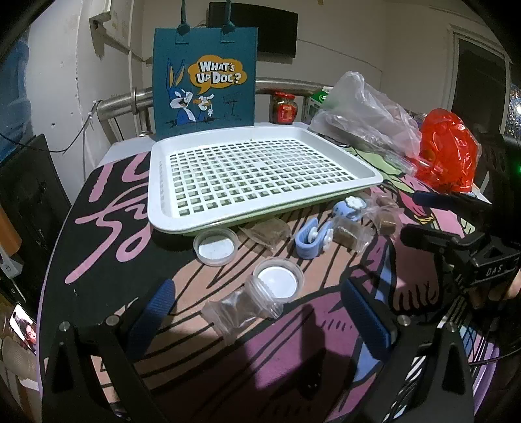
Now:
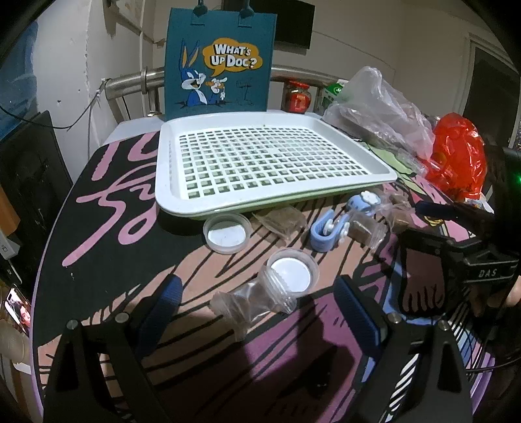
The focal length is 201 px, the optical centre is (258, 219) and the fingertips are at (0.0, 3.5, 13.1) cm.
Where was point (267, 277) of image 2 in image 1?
[253, 285]
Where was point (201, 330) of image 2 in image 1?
[195, 336]
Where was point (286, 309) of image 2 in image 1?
[273, 314]
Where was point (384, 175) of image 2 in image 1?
[370, 178]
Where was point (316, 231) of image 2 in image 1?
[300, 239]
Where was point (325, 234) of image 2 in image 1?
[310, 242]
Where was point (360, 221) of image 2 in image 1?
[345, 227]
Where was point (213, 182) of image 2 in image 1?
[202, 199]
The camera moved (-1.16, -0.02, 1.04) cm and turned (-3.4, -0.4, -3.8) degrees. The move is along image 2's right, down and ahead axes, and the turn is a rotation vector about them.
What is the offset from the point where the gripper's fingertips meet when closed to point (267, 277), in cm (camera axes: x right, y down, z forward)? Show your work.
In image 1: (253, 285)
Lens distortion: small
Without the rotation = (253, 285) rotated by (3.4, 0.4, 3.8) degrees = (251, 272)
Parallax in x = 251 - 267 = -16 px
Pixels from centre = 251 - 258 = -7 px
Depth = (focal length * move right - pixels from centre * move ahead) / parallax = (201 * (-1.16) - (-7) * 1.04) / (-16) = (-233.16 - (-7.28)) / (-16) = -225.88 / (-16) = 14.1 cm
Right of the camera = (x - centre x) * depth / focal length = (267 - 258) * 14.1 / 201 = 0.6 cm
Down from the camera = (y - centre y) * depth / focal length = (277 - 219) * 14.1 / 201 = 4.1 cm
From the fingertips = (right, down, depth) - fingertips = (0.6, 4.1, 14.1) - (0.0, 3.5, 13.1) = (0.6, 0.6, 1.0) cm
Between the fingers? maybe
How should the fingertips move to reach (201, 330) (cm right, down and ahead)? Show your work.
In image 1: (195, 336)
Lens distortion: too large to triangulate
Depth by eye: about 11.7 cm
Right of the camera: about -3.8 cm
Down from the camera: about 7.5 cm
From the fingertips = (right, down, depth) - fingertips = (-3.8, 7.5, 11.7) - (0.0, 3.5, 13.1) = (-3.8, 4.0, -1.4) cm
Between the fingers? no
